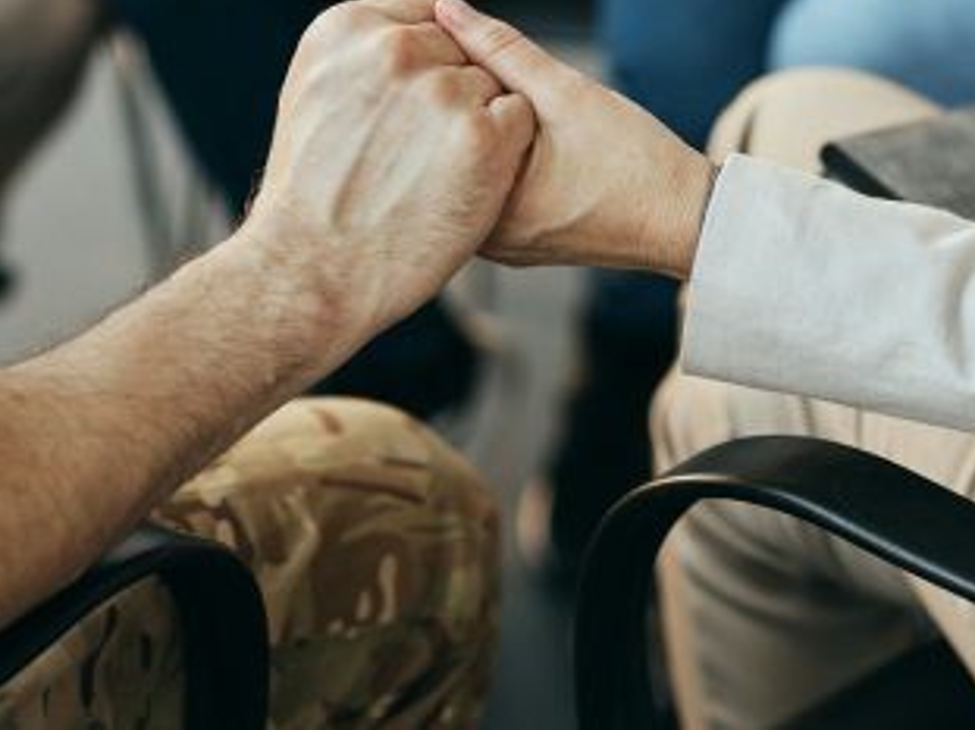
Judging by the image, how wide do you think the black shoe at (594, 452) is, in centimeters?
8.7 cm
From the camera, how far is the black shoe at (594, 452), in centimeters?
332.9 cm
